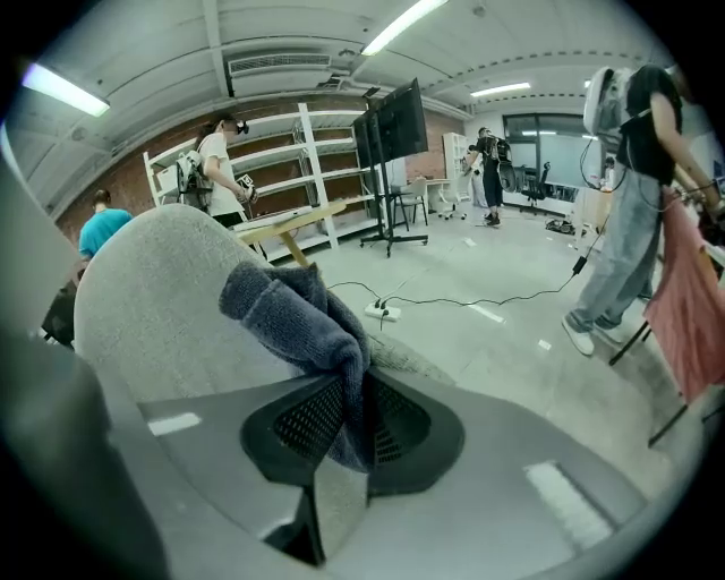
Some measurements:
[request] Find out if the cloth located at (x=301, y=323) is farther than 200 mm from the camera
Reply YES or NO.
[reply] NO
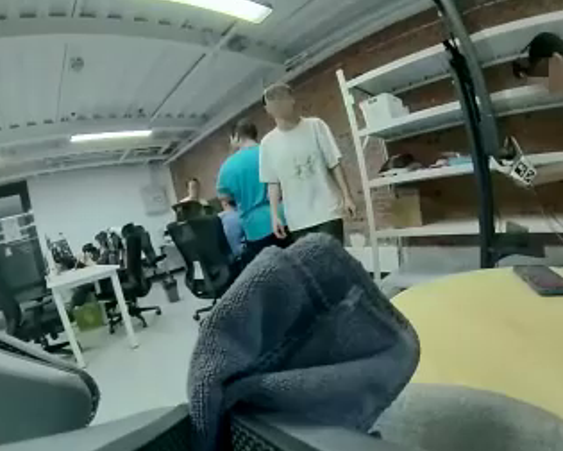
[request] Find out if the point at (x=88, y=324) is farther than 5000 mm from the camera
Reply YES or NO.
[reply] NO
